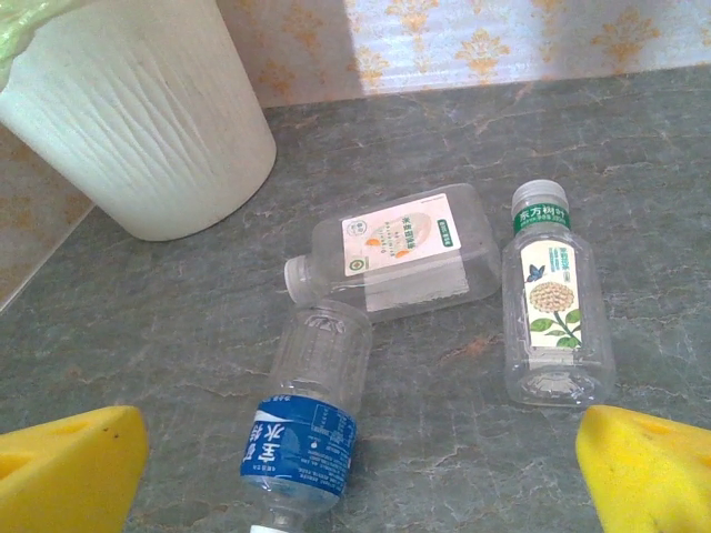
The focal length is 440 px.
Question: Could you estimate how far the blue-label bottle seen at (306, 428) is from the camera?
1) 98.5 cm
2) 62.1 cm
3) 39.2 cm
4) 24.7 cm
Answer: 4)

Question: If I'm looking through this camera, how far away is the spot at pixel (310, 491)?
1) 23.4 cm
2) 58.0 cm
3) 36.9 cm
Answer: 1)

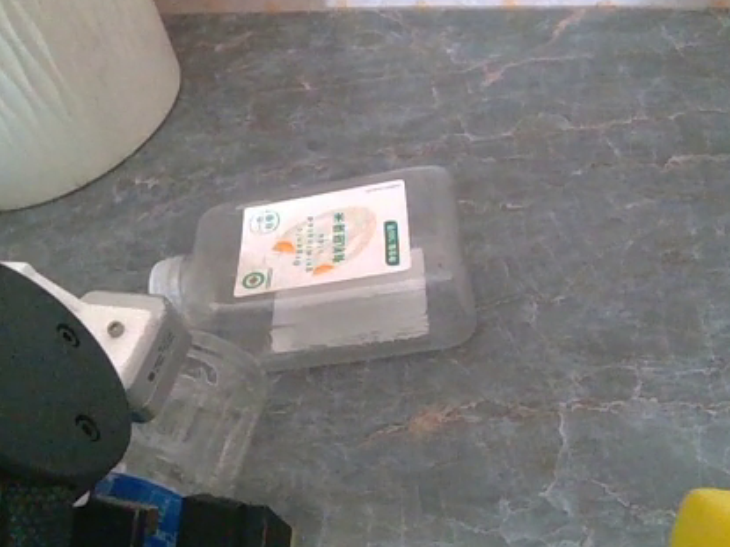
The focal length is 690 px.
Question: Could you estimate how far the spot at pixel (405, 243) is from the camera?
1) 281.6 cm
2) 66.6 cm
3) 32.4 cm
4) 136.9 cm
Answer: 3)

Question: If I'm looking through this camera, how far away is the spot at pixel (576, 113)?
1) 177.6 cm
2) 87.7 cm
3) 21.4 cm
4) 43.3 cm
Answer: 4)

